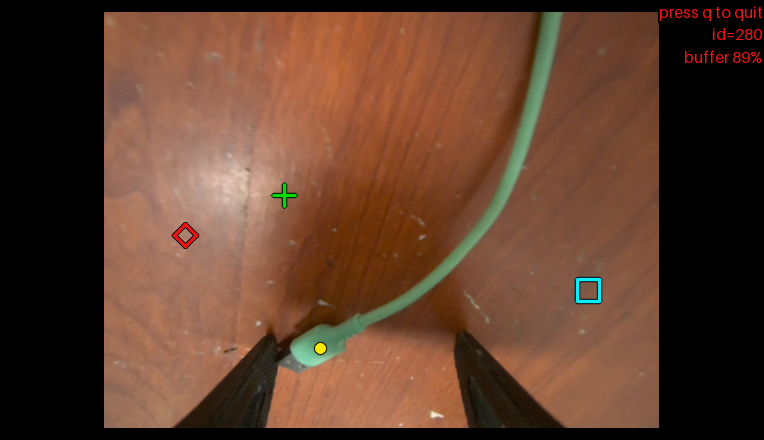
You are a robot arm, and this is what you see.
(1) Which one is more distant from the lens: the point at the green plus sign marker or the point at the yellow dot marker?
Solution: the point at the yellow dot marker
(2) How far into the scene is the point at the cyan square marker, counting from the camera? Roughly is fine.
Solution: 9 cm
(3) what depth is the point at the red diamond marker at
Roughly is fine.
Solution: 7 cm
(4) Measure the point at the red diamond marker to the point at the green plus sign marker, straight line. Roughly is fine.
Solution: 4 cm
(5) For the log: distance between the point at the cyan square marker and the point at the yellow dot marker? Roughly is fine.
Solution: 10 cm
